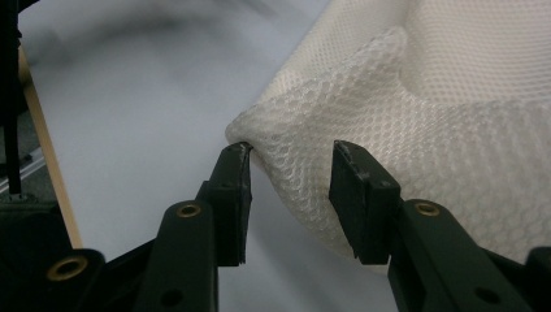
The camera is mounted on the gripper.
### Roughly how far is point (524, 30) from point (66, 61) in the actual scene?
About 40.6 centimetres.

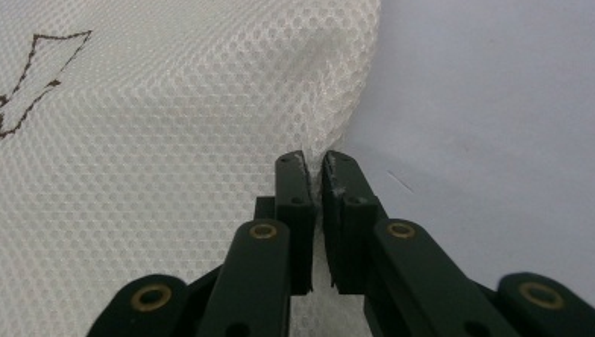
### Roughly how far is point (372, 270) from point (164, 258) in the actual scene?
About 6.7 centimetres.

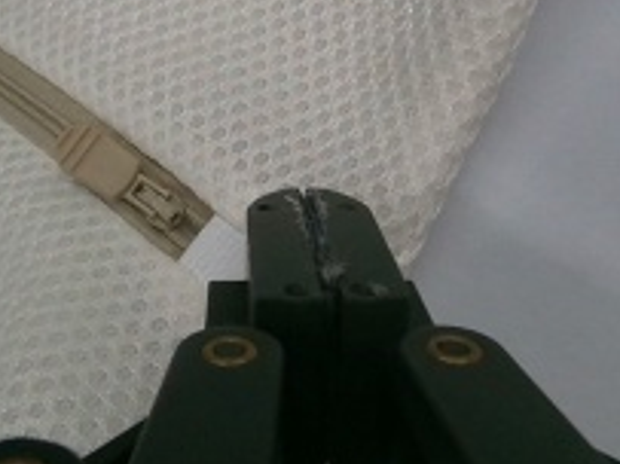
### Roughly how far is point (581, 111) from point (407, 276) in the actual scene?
About 4.8 centimetres.

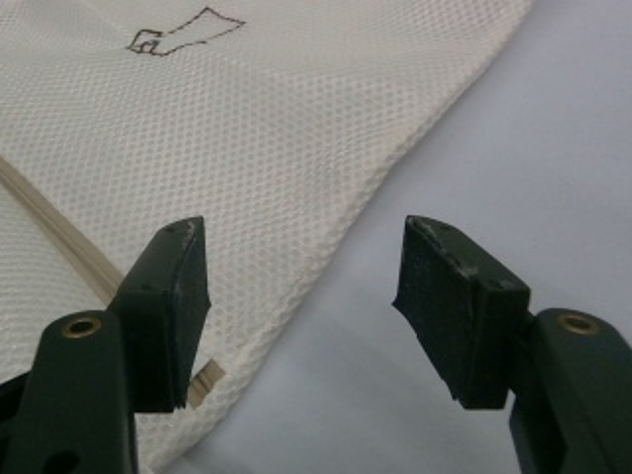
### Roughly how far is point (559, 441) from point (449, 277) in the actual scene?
About 3.0 centimetres.

